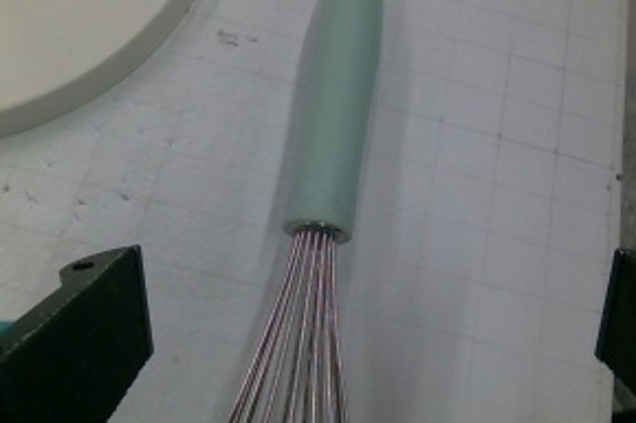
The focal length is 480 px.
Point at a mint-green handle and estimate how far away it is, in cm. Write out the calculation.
Location: (344, 36)
Endpoints: (301, 99), (368, 109)
Apparent span = sqrt((368 - 301)**2 + (109 - 99)**2) = 68 px
Actual span ~ 2.3 cm
Depth = focal length * actual span / apparent span = 480 * 2.3 / 68 = 16.2 cm
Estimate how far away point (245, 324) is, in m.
0.15
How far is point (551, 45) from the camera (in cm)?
20.0
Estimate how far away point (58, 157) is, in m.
0.16
